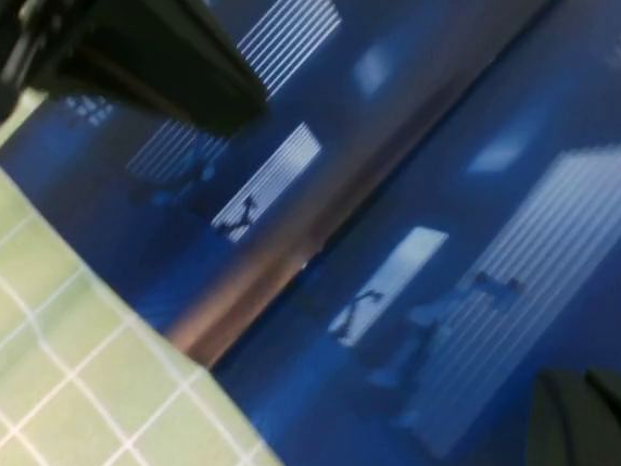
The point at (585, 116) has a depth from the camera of thirty-one centimetres.
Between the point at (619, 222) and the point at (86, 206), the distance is twenty-seven centimetres.
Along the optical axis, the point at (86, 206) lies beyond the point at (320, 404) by seven centimetres.
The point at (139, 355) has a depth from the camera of thirty-three centimetres.
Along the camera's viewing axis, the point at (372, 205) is thirty-three centimetres out.
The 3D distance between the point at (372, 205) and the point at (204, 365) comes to eleven centimetres.
